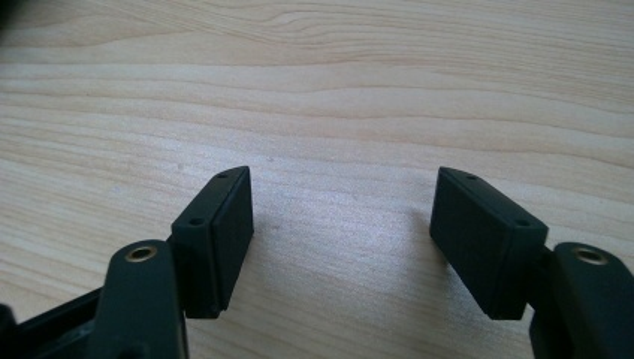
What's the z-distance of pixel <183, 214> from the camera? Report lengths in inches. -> 2.7 in
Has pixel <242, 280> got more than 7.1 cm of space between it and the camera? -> yes
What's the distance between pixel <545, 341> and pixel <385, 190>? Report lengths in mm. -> 63 mm
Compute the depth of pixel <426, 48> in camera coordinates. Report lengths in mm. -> 150 mm
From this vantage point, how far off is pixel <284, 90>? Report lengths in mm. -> 137 mm
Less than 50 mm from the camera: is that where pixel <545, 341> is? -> no
